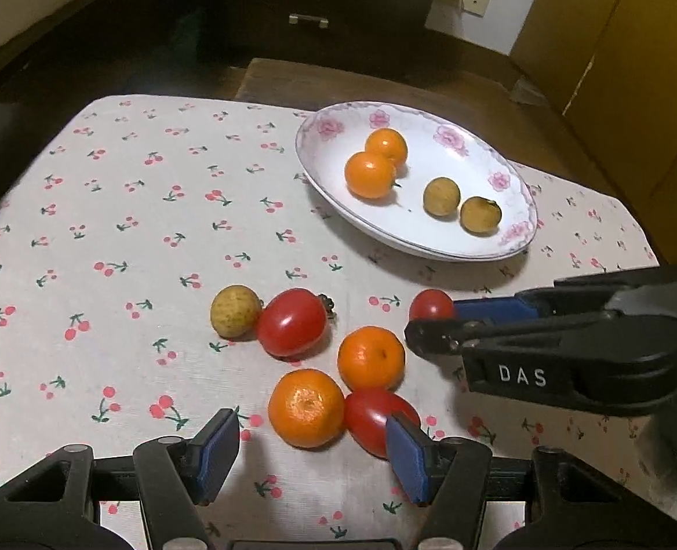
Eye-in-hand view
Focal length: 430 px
**Question:** Is the spot at pixel 349,86 more distant from the camera than 200 mm? Reply YES or NO.
**Answer:** YES

**Question:** What's the camera's distance to the spot at pixel 619,316? I need it in millimeters.
**Answer:** 140 mm

**Question:** How far off is the spot at pixel 673,326 from whoever took this picture? I need it in millimeters.
**Answer:** 116 mm

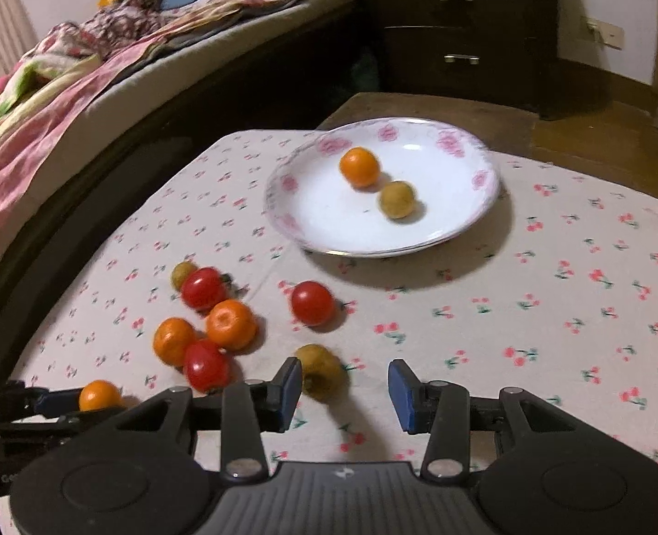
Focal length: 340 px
**Question:** Is the spot at pixel 539,196 more distant from the camera than 100 mm? Reply YES or NO.
**Answer:** YES

**Question:** What's the camera's distance to the spot at pixel 181,124? I need it in millimeters.
**Answer:** 446 mm

**Question:** How far off is the spot at pixel 81,255 from whoever took this picture? I need it in millimeters.
**Answer:** 344 mm

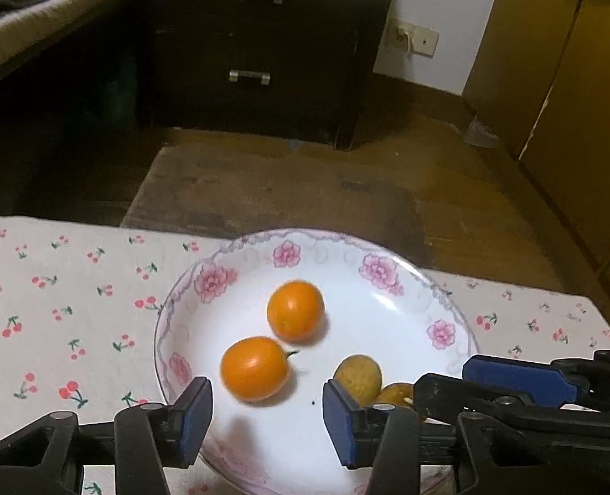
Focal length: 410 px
**Question:** Is the spot at pixel 21,5 more distant from the camera than 200 mm? Reply YES or NO.
**Answer:** YES

**Question:** What's the camera's distance to the spot at pixel 314,337? I need it in millimeters.
**Answer:** 249 mm

**Question:** How far off is the spot at pixel 47,236 from whoever took this picture? I need it in millimeters.
**Answer:** 272 mm

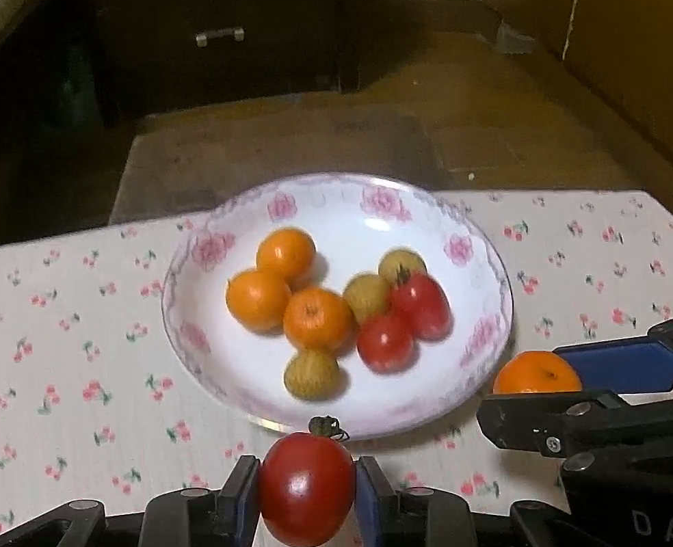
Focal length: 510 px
**Question:** Is the spot at pixel 135,189 more distant from the camera than 200 mm? Reply YES or NO.
**Answer:** YES

**Question:** What's the camera's distance to the spot at pixel 581,99? I need it in millimeters.
**Answer:** 992 mm

**Question:** How far off is the spot at pixel 455,69 from whoever took this picture? I need it in millimeters.
**Answer:** 1181 mm

